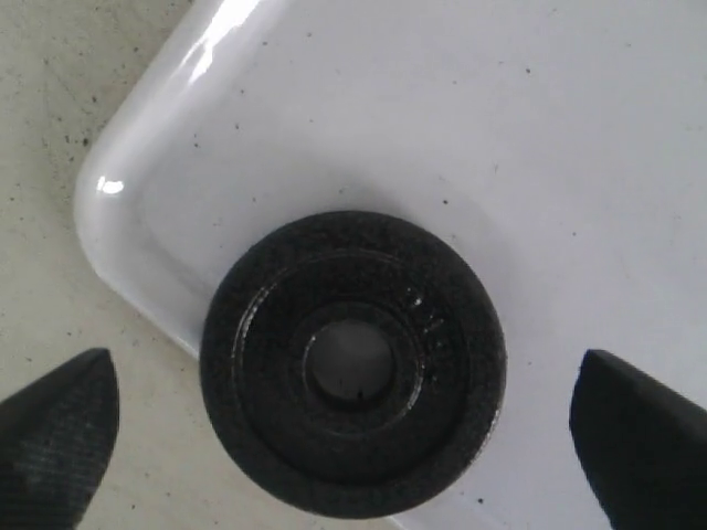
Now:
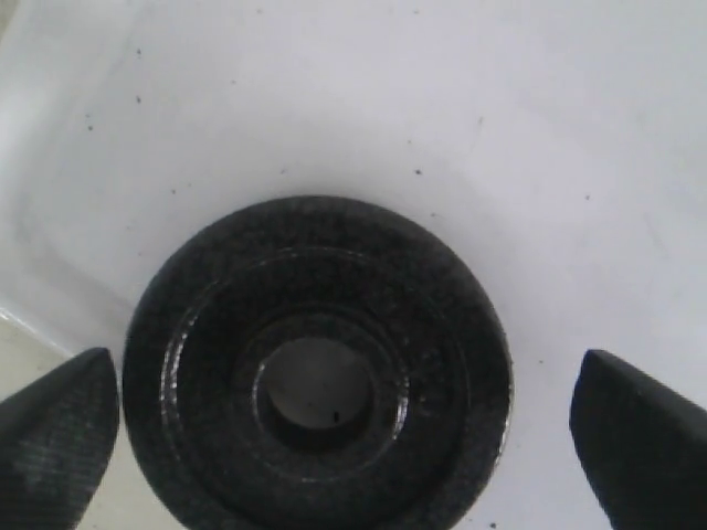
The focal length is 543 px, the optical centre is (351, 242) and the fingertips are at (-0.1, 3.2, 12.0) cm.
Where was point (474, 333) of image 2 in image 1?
[479, 329]
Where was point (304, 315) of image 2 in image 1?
[349, 302]
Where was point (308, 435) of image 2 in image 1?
[340, 402]
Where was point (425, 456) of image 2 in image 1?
[432, 425]
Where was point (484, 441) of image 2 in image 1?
[480, 416]
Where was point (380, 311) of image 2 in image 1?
[407, 306]
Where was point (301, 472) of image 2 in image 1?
[334, 426]
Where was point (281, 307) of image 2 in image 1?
[331, 295]
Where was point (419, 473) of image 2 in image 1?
[425, 439]
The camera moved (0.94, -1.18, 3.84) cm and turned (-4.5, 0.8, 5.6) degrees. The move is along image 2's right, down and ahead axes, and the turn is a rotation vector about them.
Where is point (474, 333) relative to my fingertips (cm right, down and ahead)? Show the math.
Match in image 1: (479, 329)
Lens distortion: small
With the camera's turn undone = (479, 329) rotated by (4.5, -0.8, -5.6) degrees = (476, 273)
Shift in y = 273 - 333 = -60 px
Pixels from centre = 273 - 242 = 31 px
Depth = (focal length * move down - pixels from centre * move ahead) / shift = (543 * (-1.18) - 31 * 3.84) / (-60) = (-640.74 - 119.04) / (-60) = -759.78 / (-60) = 12.7 cm
Right of the camera = (x - centre x) * depth / focal length = (474 - 351) * 12.7 / 543 = 2.9 cm
Down from the camera = (y - centre y) * depth / focal length = (333 - 242) * 12.7 / 543 = 2.1 cm
Offset = (right, down, depth) - fingertips = (2.9, 2.1, 12.7) - (-0.1, 3.2, 12.0) = (3.0, -1.1, 0.7) cm
Would closing now pinch that exact spot? maybe
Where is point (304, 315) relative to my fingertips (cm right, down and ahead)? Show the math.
Match in image 1: (349, 302)
Lens distortion: small
With the camera's turn undone = (349, 302) rotated by (4.5, -0.8, -5.6) degrees = (345, 259)
Shift in y = 259 - 315 = -56 px
Pixels from centre = 259 - 242 = 17 px
Depth = (focal length * move down - pixels from centre * move ahead) / shift = (543 * (-1.18) - 17 * 3.84) / (-56) = (-640.74 - 65.28) / (-56) = -706.02 / (-56) = 12.6 cm
Right of the camera = (x - centre x) * depth / focal length = (304 - 351) * 12.6 / 543 = -1.1 cm
Down from the camera = (y - centre y) * depth / focal length = (315 - 242) * 12.6 / 543 = 1.7 cm
Offset = (right, down, depth) - fingertips = (-1.1, 1.7, 12.6) - (-0.1, 3.2, 12.0) = (-1.0, -1.5, 0.6) cm
Would closing now pinch that exact spot? maybe
